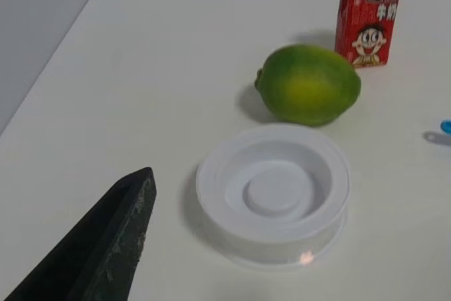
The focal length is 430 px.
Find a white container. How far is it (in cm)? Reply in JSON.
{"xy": [274, 173], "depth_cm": 31.5}
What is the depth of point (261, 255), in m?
0.280
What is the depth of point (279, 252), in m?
0.276
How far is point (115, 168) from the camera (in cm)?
34.5
